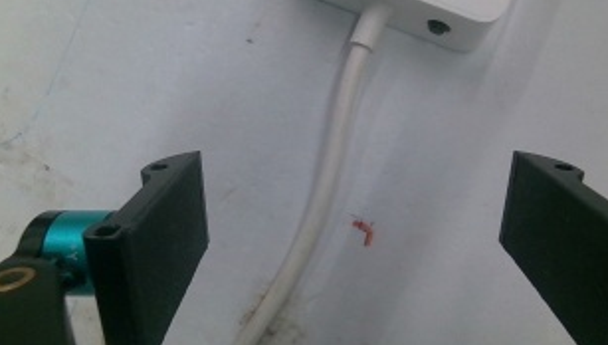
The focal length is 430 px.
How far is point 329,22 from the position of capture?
180 millimetres

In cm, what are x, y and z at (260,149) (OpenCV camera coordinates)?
(-1.8, -0.9, 18.0)

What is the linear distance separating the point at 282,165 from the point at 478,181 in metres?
0.079

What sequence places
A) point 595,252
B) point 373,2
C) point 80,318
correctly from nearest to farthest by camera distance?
point 595,252 → point 373,2 → point 80,318

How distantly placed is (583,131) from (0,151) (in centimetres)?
24.6

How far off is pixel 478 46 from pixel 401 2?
1.49 inches

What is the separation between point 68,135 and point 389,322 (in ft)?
0.516

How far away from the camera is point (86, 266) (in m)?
0.078

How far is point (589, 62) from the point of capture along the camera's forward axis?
0.168 meters

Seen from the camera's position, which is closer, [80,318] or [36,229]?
[36,229]

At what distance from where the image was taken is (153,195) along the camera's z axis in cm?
8.5

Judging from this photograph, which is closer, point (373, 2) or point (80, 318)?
point (373, 2)

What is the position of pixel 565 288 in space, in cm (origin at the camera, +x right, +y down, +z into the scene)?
(5.3, 2.3, 8.5)

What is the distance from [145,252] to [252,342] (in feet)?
0.362

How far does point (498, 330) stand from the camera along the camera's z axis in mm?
165

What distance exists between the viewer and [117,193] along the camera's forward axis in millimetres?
185

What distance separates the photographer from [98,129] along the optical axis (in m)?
0.188

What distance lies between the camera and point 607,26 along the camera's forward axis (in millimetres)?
168

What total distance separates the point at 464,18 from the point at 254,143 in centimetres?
9.3

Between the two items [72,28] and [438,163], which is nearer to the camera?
[438,163]

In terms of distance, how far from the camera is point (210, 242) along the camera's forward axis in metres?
0.180

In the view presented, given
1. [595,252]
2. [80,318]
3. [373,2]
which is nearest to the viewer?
[595,252]

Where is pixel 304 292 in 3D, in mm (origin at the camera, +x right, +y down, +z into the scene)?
(0, 49, 174)
